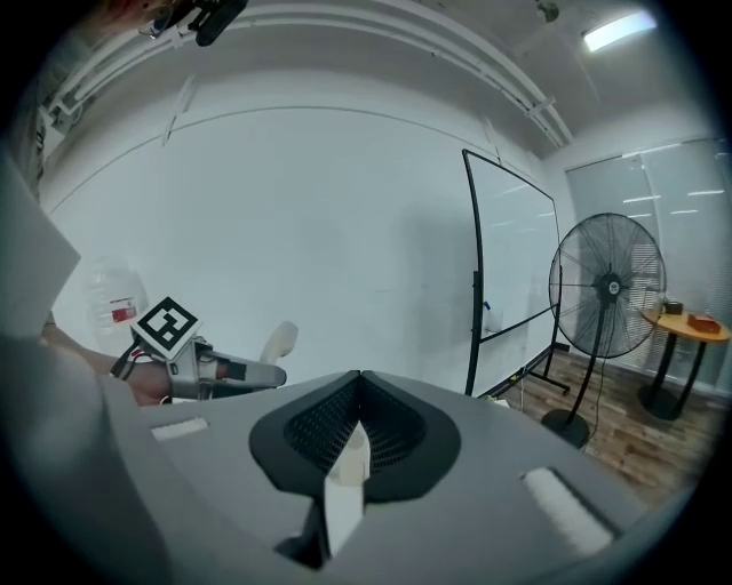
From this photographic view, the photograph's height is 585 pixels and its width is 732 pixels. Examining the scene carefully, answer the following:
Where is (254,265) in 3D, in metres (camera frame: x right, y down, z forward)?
(-0.480, -0.097, 0.683)

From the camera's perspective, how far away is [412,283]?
89.6 centimetres

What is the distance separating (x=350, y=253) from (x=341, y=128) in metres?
0.71

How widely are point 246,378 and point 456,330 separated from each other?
113.3 centimetres

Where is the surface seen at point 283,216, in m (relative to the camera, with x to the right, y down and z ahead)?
(-0.361, -0.320, 0.702)

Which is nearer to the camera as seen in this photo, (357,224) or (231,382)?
(231,382)

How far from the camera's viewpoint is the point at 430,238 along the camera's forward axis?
0.91 meters

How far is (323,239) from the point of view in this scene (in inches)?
29.85

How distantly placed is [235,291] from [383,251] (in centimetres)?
72.1

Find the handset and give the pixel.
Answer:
(278, 341)

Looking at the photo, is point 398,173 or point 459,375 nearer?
point 398,173

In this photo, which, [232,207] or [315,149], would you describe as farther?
[315,149]

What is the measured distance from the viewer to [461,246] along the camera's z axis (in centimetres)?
97.6

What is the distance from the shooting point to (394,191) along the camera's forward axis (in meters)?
0.83

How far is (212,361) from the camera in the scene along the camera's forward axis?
14.4cm

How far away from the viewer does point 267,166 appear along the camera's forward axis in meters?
0.66

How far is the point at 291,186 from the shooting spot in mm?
699

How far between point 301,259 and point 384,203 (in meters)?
0.50
